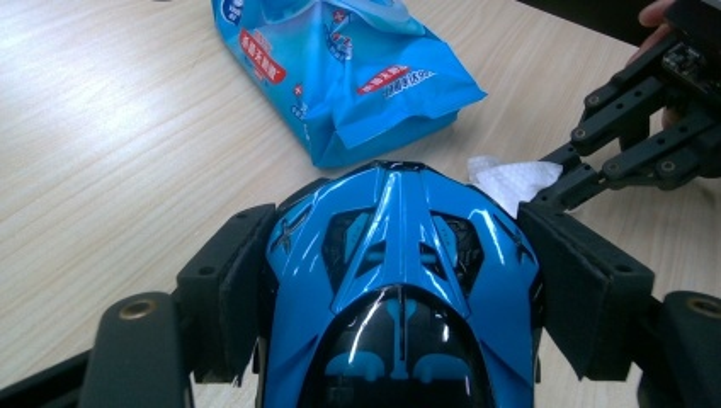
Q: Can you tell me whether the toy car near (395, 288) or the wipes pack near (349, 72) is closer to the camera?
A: toy car
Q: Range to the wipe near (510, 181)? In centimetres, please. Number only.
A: 21.0
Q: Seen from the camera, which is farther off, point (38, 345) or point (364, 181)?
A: point (38, 345)
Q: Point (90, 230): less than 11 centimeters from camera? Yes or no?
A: no
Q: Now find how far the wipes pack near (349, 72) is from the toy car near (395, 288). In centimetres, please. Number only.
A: 15.6
